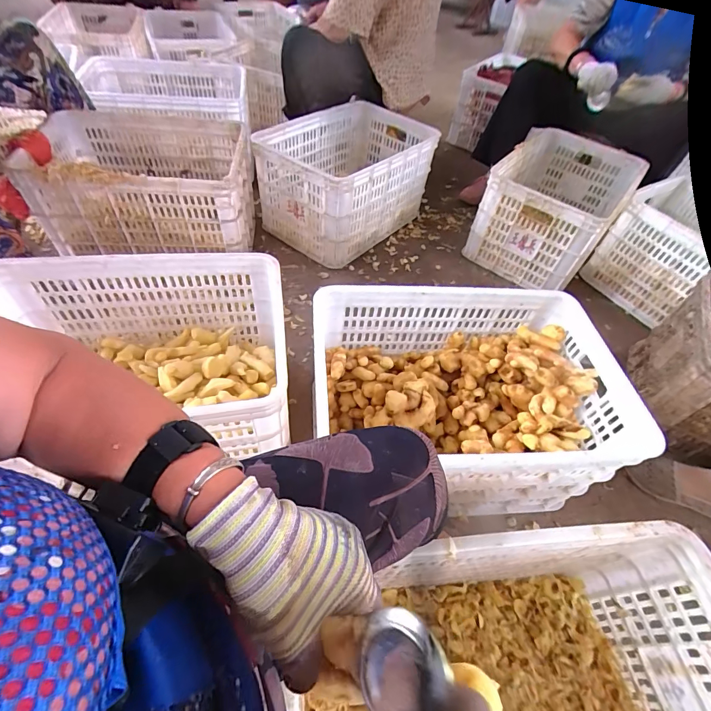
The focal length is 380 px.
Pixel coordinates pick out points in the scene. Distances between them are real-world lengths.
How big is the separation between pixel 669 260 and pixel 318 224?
3.246ft

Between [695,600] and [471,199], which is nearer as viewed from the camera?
[695,600]

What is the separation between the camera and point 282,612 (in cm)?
21.7

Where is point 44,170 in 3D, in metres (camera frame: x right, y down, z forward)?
(-0.670, -0.398, 0.819)

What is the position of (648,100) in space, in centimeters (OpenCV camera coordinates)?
(92.2, -80.4, 119.8)

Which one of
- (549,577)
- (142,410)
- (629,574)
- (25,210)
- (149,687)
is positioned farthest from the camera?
(25,210)

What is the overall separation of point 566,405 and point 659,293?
26.77 inches

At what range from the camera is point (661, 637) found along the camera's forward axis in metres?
0.522

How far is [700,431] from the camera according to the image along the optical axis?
0.808 meters

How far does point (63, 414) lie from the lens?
9.52 inches

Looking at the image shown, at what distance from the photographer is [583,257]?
3.568ft

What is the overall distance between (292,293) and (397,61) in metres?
0.918

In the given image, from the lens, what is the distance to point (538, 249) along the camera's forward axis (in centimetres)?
112.3

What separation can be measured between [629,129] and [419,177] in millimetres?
715

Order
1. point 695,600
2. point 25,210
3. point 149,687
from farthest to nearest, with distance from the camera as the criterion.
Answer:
point 25,210 → point 695,600 → point 149,687

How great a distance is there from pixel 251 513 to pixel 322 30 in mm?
1737

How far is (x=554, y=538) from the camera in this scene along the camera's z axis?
47.0 centimetres

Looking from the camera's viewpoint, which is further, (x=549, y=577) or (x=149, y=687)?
(x=549, y=577)

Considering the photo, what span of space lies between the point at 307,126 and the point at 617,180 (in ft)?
3.525

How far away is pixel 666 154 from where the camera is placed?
1.221 metres

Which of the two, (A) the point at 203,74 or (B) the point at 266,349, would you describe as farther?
(A) the point at 203,74

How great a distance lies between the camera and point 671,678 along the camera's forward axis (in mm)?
508

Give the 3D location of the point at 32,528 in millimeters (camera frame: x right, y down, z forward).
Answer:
(-138, 74, 163)
